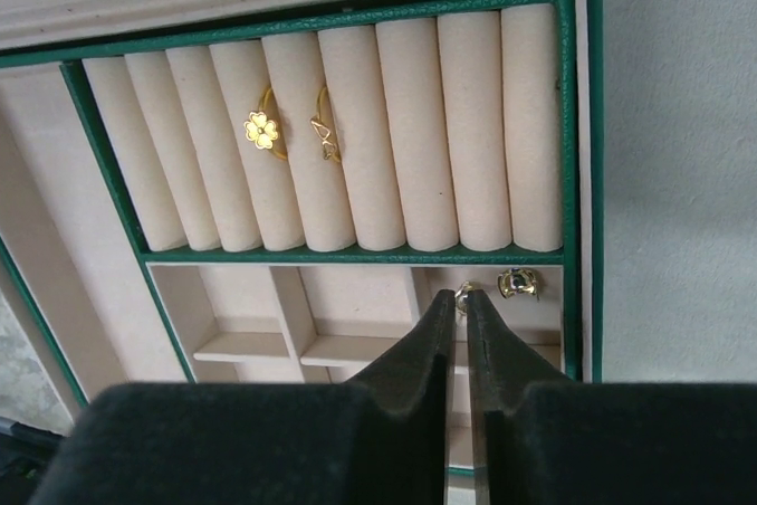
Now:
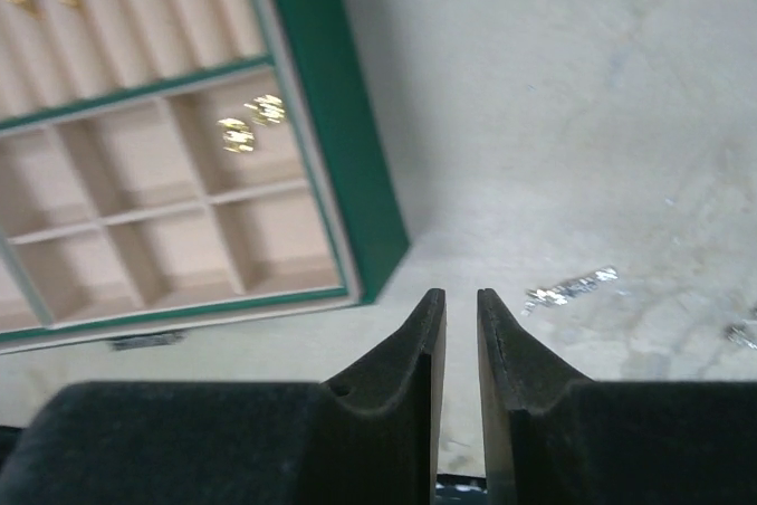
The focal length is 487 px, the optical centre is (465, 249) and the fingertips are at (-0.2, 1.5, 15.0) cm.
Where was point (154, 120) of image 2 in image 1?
[380, 273]
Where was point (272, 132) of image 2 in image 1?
[512, 302]
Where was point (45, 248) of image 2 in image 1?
[226, 364]
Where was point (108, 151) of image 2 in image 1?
[316, 292]
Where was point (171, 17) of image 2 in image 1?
[446, 191]
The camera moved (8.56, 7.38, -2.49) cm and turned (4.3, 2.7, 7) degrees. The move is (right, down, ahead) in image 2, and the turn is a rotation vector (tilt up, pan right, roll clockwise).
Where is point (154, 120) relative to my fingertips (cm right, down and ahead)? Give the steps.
In image 1: (380, 273)
Lens distortion: small
With the camera's turn undone = (380, 273) rotated by (-4.3, -2.7, -7) degrees = (361, 322)
Parallax in x = 361 - 154 = 207 px
Pixels from centre = 361 - 465 = -104 px
Depth = (focal length × move right - pixels from centre × move ahead) / parallax = (487 × 8.56 - (-104) × (-2.49)) / 207 = (4168.72 - 258.96) / 207 = 3909.76 / 207 = 18.9 cm
Right of the camera ≈ -12.3 cm
Down from the camera ≈ -5.1 cm
From the fingertips = (right, down, depth) - fingertips = (-12.3, -5.1, 18.9) - (-0.2, 1.5, 15.0) = (-12.1, -6.6, 3.9) cm
Between the fingers? no
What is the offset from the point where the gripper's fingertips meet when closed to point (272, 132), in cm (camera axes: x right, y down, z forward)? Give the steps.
In image 1: (512, 302)
Lens distortion: small
With the camera's turn undone = (512, 302) rotated by (-4.3, -2.7, -7) degrees = (498, 334)
Parallax in x = 498 - 272 = 226 px
Pixels from centre = 498 - 465 = 33 px
Depth = (focal length × move right - pixels from centre × move ahead) / parallax = (487 × 8.56 - 33 × (-2.49)) / 226 = (4168.72 - (-82.17)) / 226 = 4250.89 / 226 = 18.8 cm
Right of the camera = (x - centre x) × depth / focal length = (272 - 465) × 18.8 / 487 = -7.5 cm
Down from the camera = (y - centre y) × depth / focal length = (132 - 249) × 18.8 / 487 = -4.5 cm
From the fingertips = (right, down, depth) - fingertips = (-7.5, -4.5, 18.8) - (-0.2, 1.5, 15.0) = (-7.3, -6.0, 3.8) cm
Between the fingers? no
